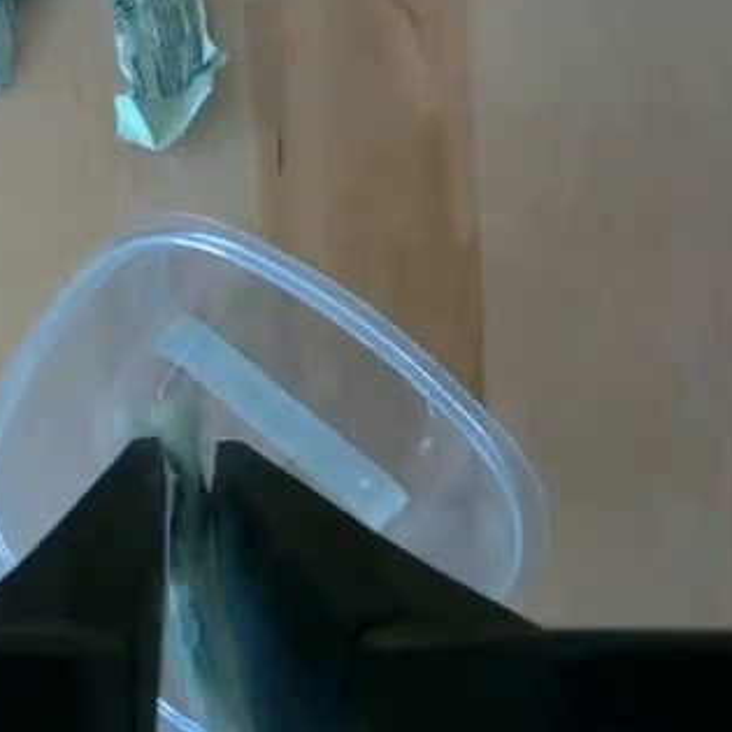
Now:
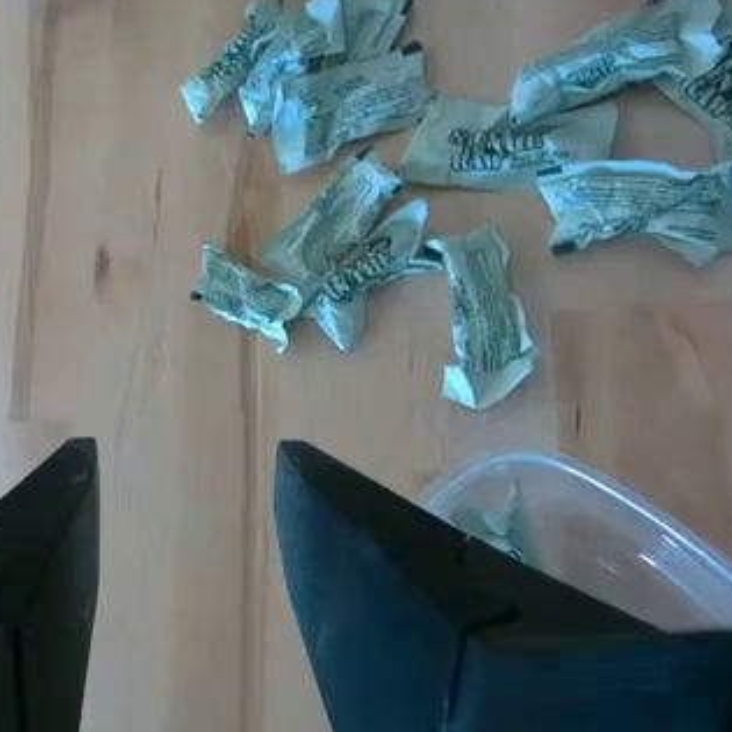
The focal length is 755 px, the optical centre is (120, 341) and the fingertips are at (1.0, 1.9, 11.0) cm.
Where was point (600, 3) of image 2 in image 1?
out of view
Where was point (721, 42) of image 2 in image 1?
out of view
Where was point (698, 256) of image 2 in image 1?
out of view
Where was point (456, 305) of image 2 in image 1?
[115, 2]
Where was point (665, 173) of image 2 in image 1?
out of view
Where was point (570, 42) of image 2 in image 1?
out of view
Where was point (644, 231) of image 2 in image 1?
out of view
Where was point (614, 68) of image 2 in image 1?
out of view
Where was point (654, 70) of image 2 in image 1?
out of view
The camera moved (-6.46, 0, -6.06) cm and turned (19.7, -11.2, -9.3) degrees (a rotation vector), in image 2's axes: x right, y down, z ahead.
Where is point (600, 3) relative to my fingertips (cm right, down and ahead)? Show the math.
In image 1: out of view, so can't triangulate
Estimated depth ≈ 23.2 cm
Right of the camera ≈ 15.0 cm
Down from the camera ≈ -10.5 cm
From the fingertips = (right, down, depth) - fingertips = (15.0, -10.5, 23.2) - (1.0, 1.9, 11.0) = (14.0, -12.4, 12.2) cm
Between the fingers? no
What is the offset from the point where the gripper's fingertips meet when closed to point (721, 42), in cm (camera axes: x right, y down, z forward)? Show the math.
In image 1: out of view, so can't triangulate
Estimated depth ≈ 20.6 cm
Right of the camera ≈ 16.6 cm
Down from the camera ≈ -8.3 cm
From the fingertips = (right, down, depth) - fingertips = (16.6, -8.3, 20.6) - (1.0, 1.9, 11.0) = (15.6, -10.2, 9.6) cm
Between the fingers? no
